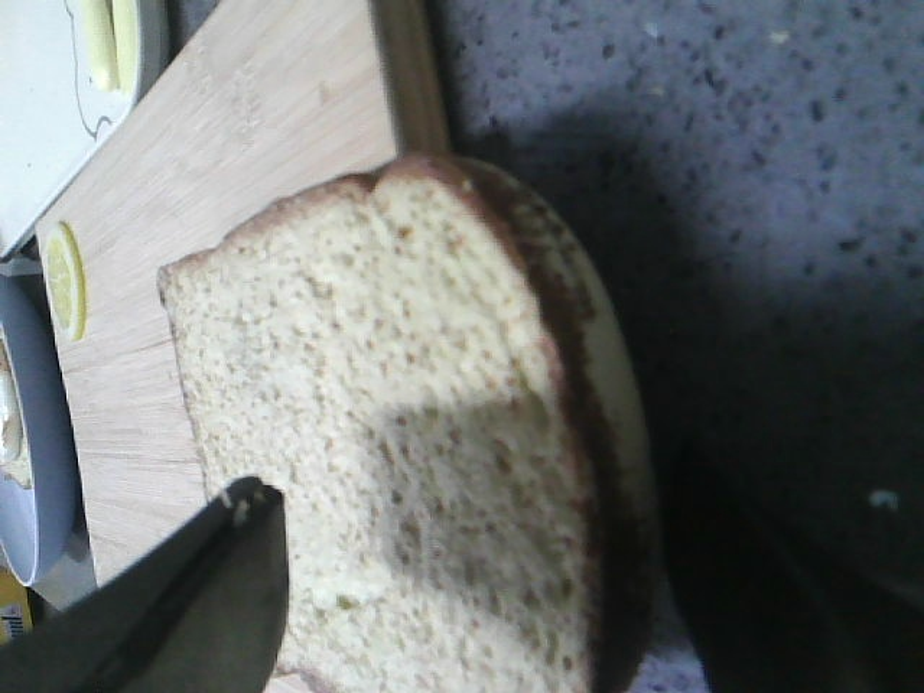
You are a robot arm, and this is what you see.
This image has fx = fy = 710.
TCP lateral offset to the cutting board at (290, 94) (cm): left 4.5
the top bread slice offset from gripper (L/R) (cm): left 1.3
distance from fingertips to the lemon (cm): 30.0
remaining stroke from the jaw tips to the cutting board at (290, 94) (cm): 8.7
TCP vertical move in camera frame for the cutting board at (290, 94): up
